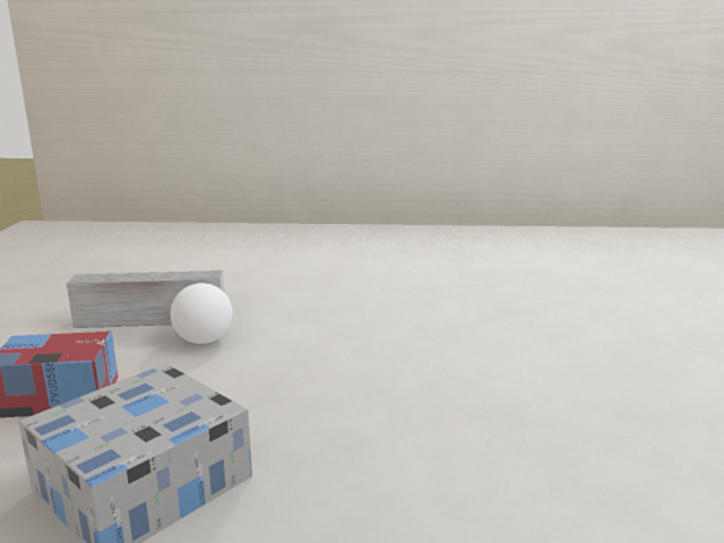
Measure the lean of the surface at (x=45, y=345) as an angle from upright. 90°.
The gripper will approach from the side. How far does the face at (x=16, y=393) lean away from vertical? 0°.
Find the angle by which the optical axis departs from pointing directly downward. 70°.
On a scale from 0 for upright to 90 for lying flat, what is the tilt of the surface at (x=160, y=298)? 0°.
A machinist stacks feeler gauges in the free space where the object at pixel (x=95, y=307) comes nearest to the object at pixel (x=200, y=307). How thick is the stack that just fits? 1.1 centimeters.
